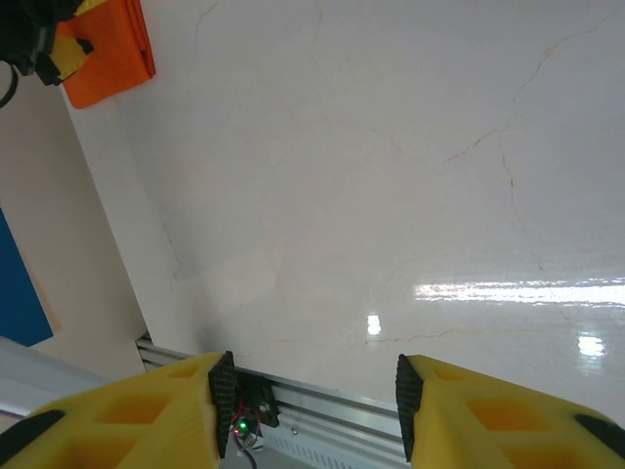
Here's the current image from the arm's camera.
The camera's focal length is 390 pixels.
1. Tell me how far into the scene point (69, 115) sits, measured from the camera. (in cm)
Approximately 72.4 centimetres.
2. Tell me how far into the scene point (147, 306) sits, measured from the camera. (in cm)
Approximately 68.9 centimetres.
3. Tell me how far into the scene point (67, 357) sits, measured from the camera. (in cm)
Approximately 69.0 centimetres.
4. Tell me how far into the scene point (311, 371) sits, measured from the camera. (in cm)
Approximately 43.7 centimetres.
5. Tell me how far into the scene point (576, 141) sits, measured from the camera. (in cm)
Approximately 21.5 centimetres.
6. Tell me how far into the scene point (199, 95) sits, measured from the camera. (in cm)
Approximately 41.6 centimetres.
